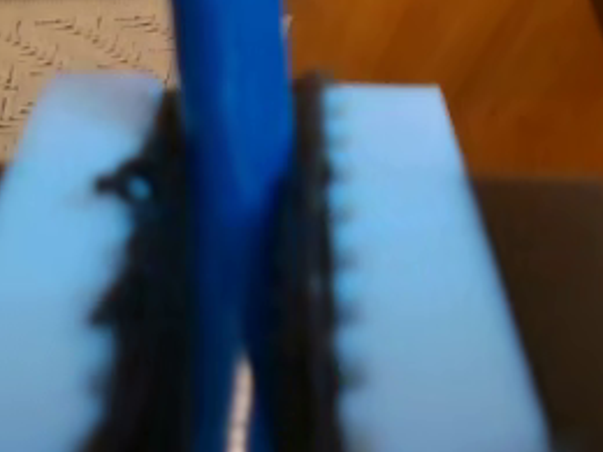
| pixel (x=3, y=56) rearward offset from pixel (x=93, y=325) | 135 centimetres. |
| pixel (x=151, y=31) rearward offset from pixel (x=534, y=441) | 137 centimetres. |
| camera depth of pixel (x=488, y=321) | 8 centimetres. |
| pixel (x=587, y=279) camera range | 8 centimetres. |
